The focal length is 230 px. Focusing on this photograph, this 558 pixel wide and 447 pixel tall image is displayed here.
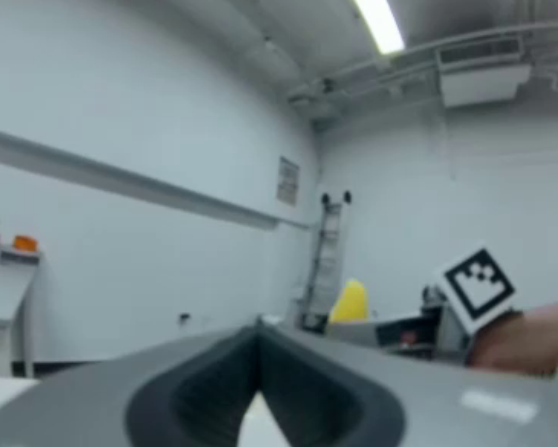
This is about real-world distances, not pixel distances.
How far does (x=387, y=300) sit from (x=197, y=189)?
240.4 cm

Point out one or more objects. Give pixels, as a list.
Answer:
- corn cob (349, 302)

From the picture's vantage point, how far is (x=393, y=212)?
105.98 inches

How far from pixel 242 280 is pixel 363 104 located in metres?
2.950

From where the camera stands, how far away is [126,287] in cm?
145.2

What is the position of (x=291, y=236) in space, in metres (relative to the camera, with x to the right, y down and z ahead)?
(0.158, 0.167, 2.945)

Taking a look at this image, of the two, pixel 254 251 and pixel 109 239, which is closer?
pixel 109 239

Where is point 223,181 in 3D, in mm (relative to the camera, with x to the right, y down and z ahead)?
(-505, -389, 2053)

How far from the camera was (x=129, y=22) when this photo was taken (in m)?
1.213

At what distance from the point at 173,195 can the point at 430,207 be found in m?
2.699

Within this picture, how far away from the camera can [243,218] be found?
237.0cm

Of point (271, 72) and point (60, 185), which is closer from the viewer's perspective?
point (60, 185)

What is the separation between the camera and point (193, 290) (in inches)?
75.02

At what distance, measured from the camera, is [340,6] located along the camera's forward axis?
5.443ft

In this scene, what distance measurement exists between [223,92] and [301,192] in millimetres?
1595

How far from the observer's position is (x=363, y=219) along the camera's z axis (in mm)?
2908

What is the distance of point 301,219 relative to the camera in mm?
3072
